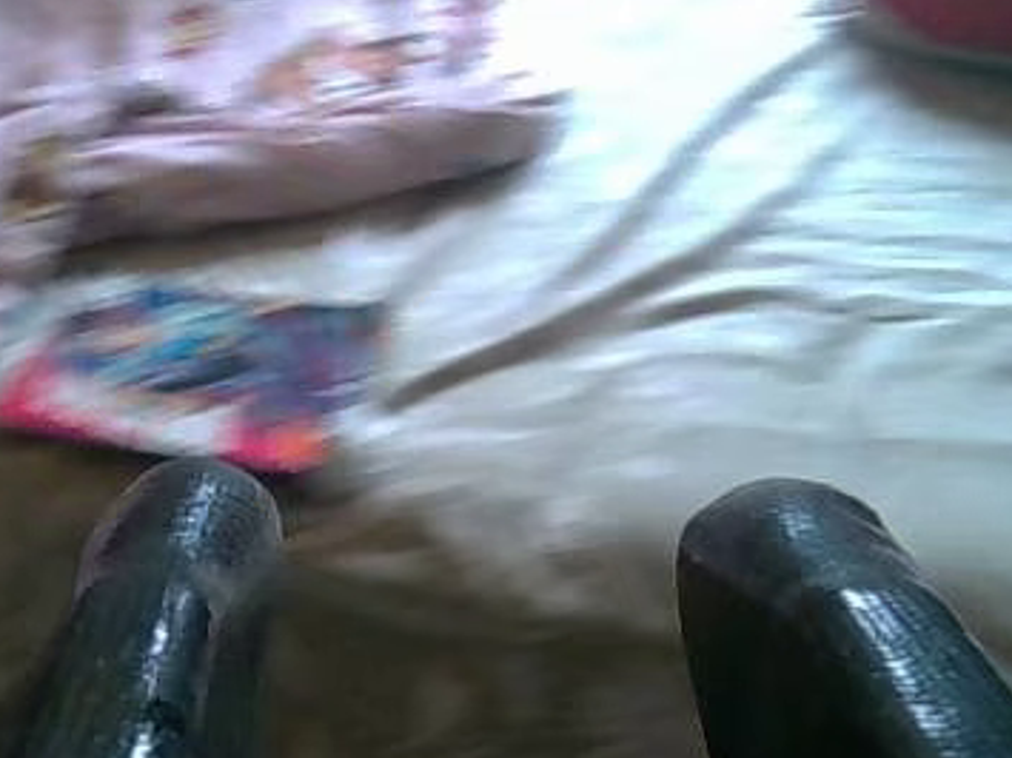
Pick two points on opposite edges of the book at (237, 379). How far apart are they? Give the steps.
Physical size ≈ 20.5 cm
Edges: (31, 357), (357, 393)
Size in pixels = √((357 − 31)² + (393 − 357)²) = 328 px
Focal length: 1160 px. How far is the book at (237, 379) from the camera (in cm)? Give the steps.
Distance from the camera = focal length × physical size ÷ size in pixels = 1160 × 20.5 ÷ 328 = 72.5 cm
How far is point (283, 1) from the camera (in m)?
1.16
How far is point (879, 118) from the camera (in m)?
0.96
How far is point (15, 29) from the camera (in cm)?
109.3
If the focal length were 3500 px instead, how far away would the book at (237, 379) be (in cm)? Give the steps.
Distance from the camera = focal length × physical size ÷ size in pixels = 3500 × 20.5 ÷ 328 = 218.8 cm
